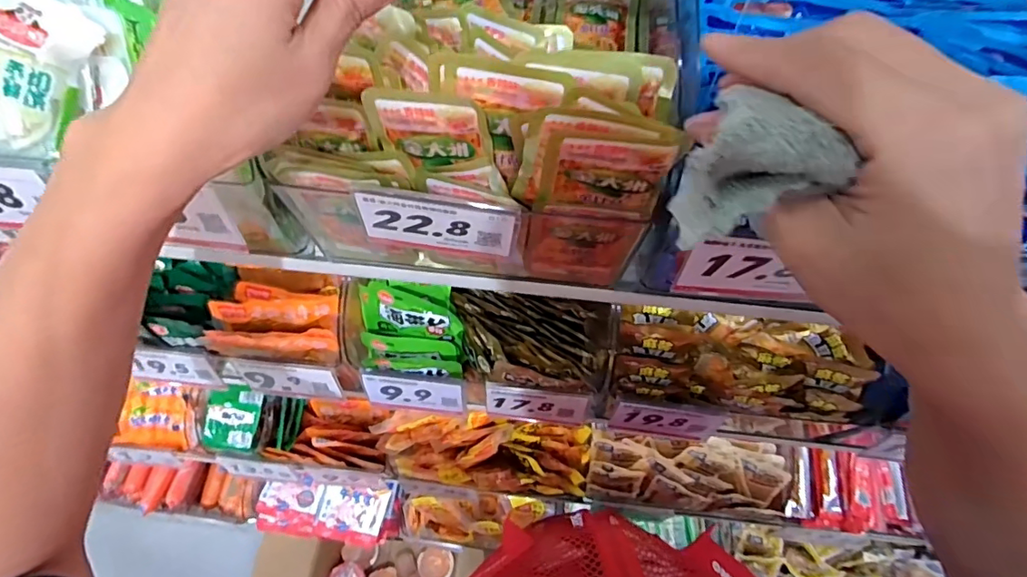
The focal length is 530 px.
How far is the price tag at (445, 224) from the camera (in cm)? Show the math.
Edges: (358, 212), (514, 234)
Actual size ≈ 9.9 cm
Apparent size = √((514 - 358)² + (234 - 212)²) = 158 px
Distance = focal length × actual size / apparent size = 530 × 9.9 / 158 = 33.2 cm
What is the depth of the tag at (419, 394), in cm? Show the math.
Edges: (363, 387), (464, 398)
Actual size ≈ 10.0 cm
Apparent size = √((464 - 363)² + (398 - 387)²) = 102 px
Distance = focal length × actual size / apparent size = 530 × 10.0 / 102 = 52.0 cm
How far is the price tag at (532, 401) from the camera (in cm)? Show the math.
Edges: (486, 398), (589, 412)
Actual size ≈ 10.2 cm
Apparent size = √((589 - 486)² + (412 - 398)²) = 104 px
Distance = focal length × actual size / apparent size = 530 × 10.2 / 104 = 52.0 cm
